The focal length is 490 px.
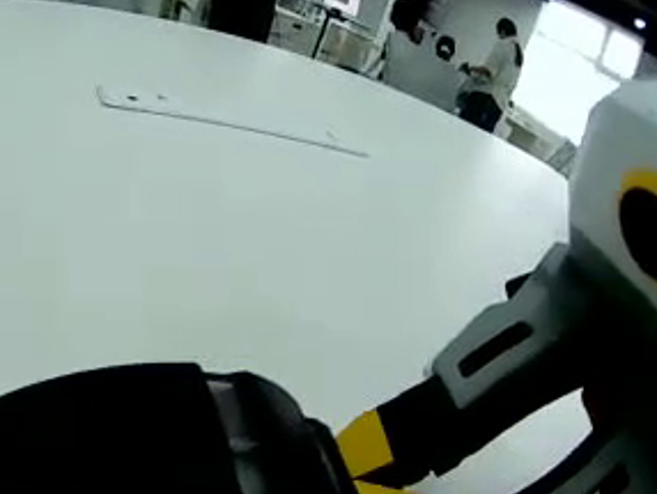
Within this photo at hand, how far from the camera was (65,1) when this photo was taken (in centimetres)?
119.0

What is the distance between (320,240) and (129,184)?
0.421ft

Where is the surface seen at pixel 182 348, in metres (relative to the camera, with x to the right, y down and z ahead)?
(-0.058, 0.041, 0.187)

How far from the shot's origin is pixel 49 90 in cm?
34.9

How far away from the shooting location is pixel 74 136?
296 mm

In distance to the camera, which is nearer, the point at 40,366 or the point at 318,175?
the point at 40,366

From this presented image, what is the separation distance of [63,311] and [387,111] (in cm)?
80.9

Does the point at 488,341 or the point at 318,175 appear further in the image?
the point at 318,175

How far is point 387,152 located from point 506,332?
0.481 meters

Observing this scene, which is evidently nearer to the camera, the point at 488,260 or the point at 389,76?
the point at 488,260

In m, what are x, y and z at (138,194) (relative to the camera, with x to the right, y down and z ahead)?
(-0.111, -0.032, 0.269)

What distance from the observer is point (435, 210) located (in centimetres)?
50.4

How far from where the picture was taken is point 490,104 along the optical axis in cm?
398.6

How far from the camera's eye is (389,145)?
0.651 meters

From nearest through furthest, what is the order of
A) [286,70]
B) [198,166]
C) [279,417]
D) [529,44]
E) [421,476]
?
[279,417] < [421,476] < [198,166] < [286,70] < [529,44]

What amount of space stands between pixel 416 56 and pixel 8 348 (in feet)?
5.472

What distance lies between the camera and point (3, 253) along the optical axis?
0.582ft

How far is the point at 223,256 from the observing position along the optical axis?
25.6 cm

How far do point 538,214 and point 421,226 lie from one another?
1.545ft

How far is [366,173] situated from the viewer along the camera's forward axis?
1.630 feet

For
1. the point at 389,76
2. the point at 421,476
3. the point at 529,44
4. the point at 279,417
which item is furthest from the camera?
the point at 529,44

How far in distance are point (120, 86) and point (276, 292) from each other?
0.984 ft

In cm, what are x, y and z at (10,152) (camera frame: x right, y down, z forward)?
(-19.0, -6.2, 24.5)
